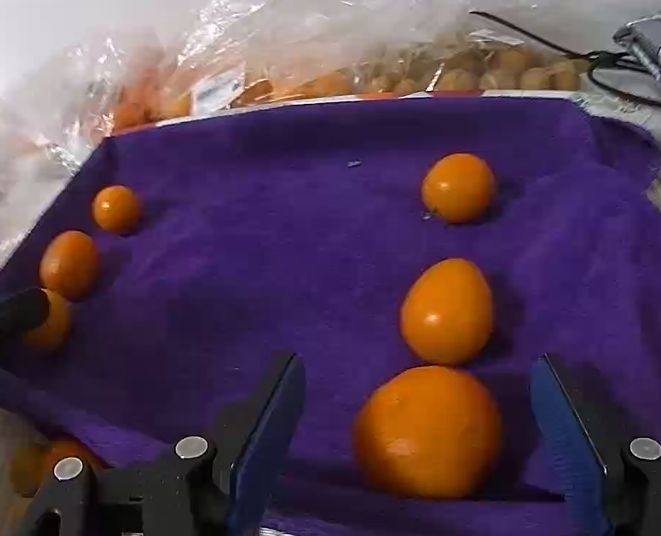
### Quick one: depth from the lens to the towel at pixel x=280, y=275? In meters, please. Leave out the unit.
0.208

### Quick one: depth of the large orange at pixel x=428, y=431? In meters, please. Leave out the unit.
0.105

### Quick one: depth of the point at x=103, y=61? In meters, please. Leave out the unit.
0.364

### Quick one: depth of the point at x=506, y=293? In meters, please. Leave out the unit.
0.164

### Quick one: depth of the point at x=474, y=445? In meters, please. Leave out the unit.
0.101

